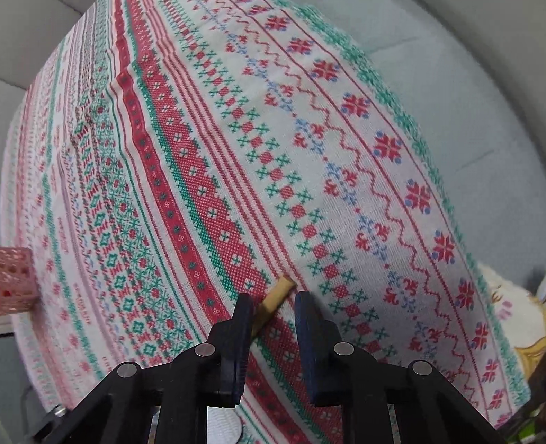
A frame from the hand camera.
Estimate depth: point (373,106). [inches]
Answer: 4.6 in
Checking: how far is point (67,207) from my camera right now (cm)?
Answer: 18.4 cm
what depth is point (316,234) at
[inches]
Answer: 4.8 in
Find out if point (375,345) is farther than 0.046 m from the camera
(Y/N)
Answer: Y
